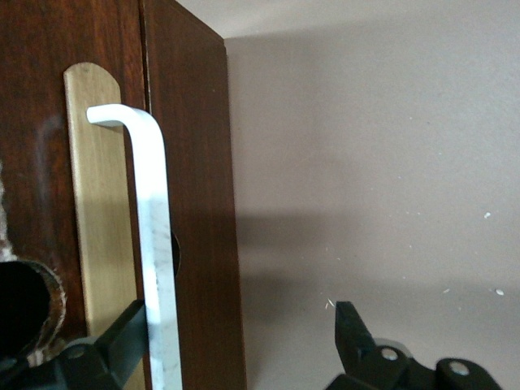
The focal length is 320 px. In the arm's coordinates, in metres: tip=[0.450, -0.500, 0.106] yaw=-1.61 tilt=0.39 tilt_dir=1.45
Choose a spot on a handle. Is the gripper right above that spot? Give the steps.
Handle: at (155, 244)
Going straight down, the gripper lands at: (301, 263)
Offset right in the image ≈ -0.022 m
Offset up in the image ≈ 0.044 m
Image right, in the arm's axes = (cos(yaw), sin(yaw)) = (cos(-1.61), sin(-1.61)) = (-0.039, -0.999)
Image up, in the arm's axes = (-sin(yaw), cos(yaw)) = (0.999, -0.039)
Move = offset right × image right + offset up × image up = -0.022 × (-0.039, -0.999) + 0.044 × (0.999, -0.039) = (0.045, 0.020) m
Target = tip + move = (0.450, -0.500) + (0.045, 0.020) = (0.495, -0.480) m
Distance to move = √(0.045² + 0.020²) = 0.049 m
Lined up (within 0.02 m)? 0.049 ≥ 0.02, so no
